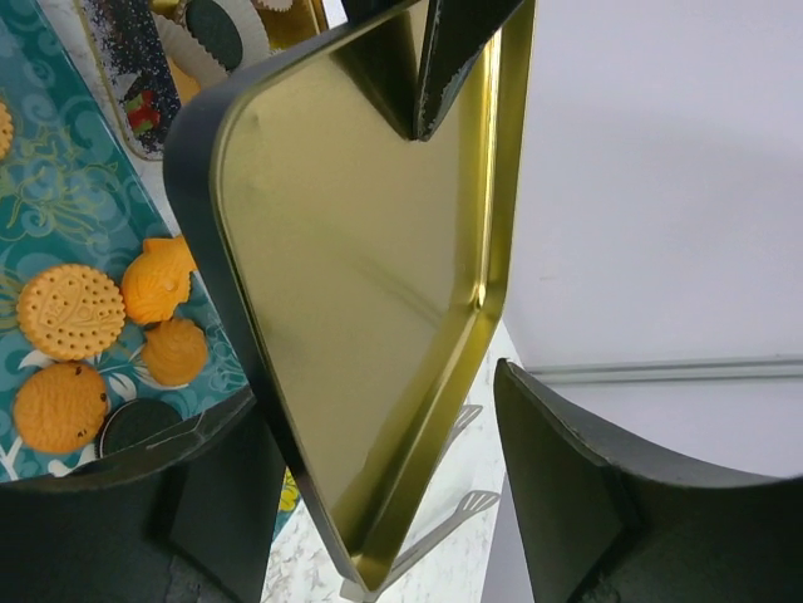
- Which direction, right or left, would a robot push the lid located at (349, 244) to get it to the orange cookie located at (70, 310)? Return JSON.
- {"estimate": "left"}
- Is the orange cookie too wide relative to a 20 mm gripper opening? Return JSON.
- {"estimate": true}
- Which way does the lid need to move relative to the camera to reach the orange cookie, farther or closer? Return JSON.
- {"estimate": "farther"}
